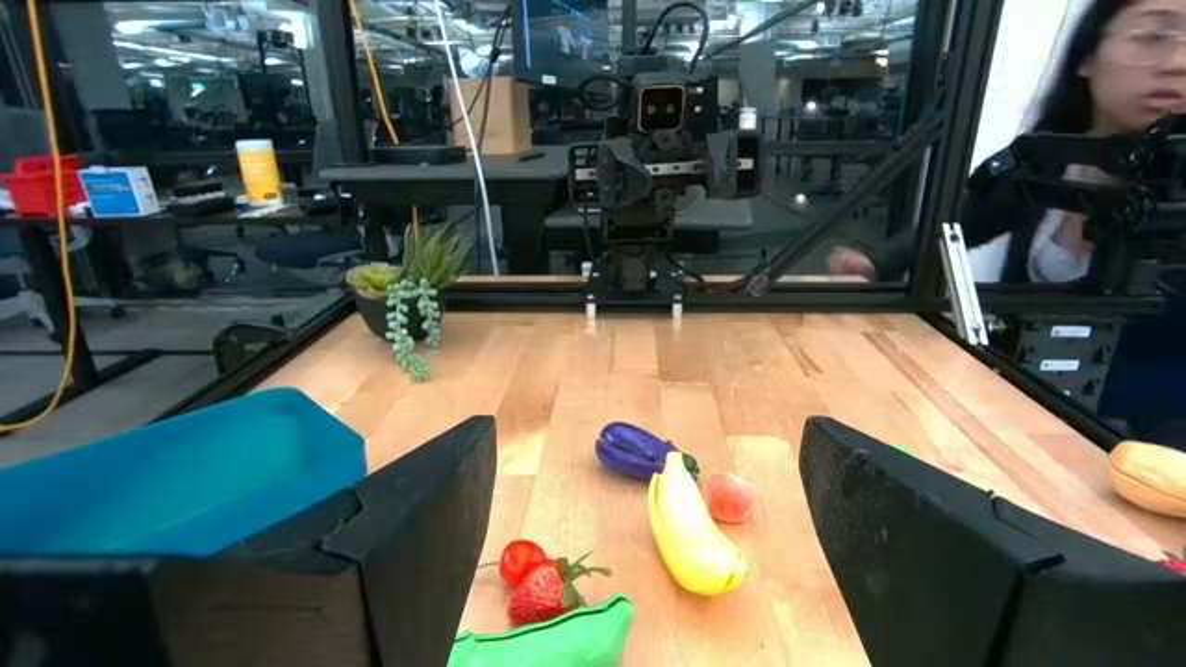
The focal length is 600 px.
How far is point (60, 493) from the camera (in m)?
0.334
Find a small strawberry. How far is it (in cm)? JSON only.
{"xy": [545, 595], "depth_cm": 28.4}
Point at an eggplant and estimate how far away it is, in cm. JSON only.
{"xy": [632, 453], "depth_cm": 40.4}
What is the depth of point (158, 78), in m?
3.268
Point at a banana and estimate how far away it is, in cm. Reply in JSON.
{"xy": [701, 556], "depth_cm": 29.5}
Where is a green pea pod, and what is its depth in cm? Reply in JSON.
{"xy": [579, 640], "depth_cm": 25.3}
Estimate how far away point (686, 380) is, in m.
0.564
